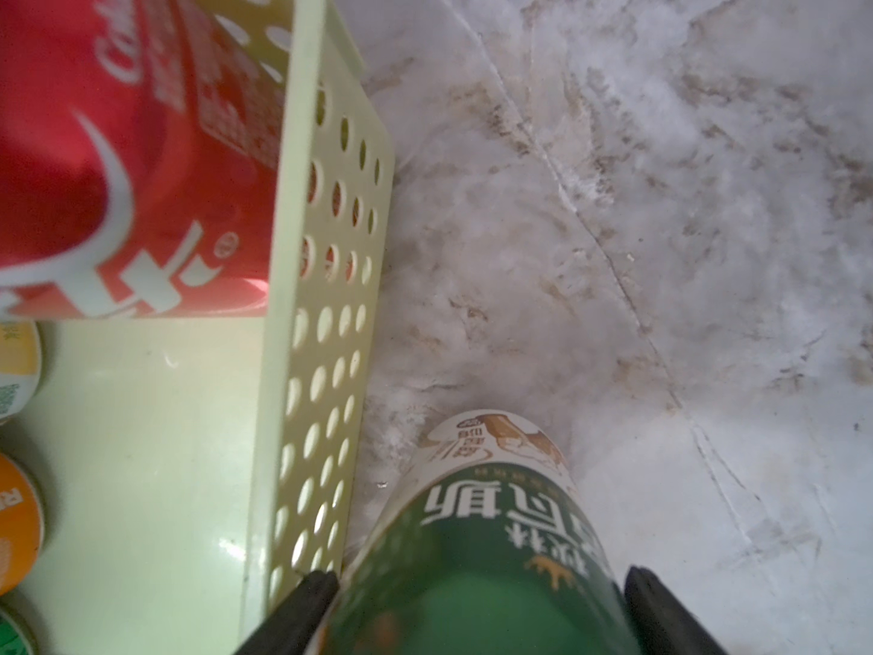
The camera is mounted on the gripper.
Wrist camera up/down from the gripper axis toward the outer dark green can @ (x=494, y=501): up
